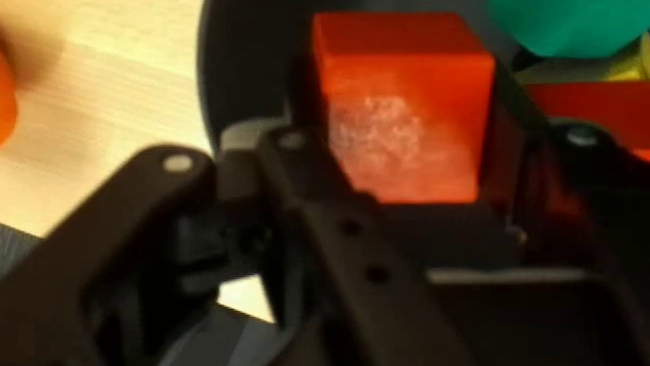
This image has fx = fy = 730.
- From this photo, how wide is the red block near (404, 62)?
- 3.4 cm
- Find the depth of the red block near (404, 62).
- 14.7 cm
